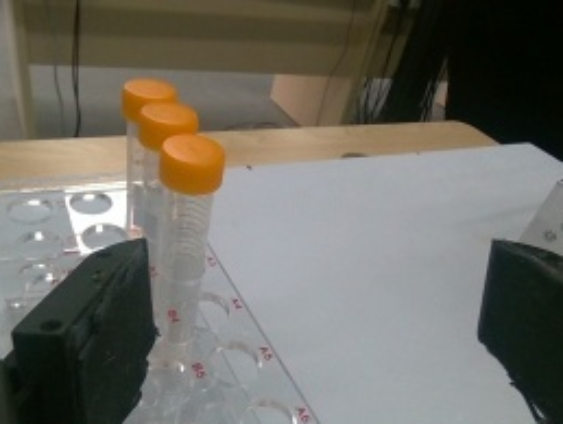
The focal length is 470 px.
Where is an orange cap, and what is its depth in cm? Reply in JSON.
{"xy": [193, 158], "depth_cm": 14.6}
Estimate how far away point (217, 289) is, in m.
0.18
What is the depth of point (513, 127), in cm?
124.3
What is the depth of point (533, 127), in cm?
118.6
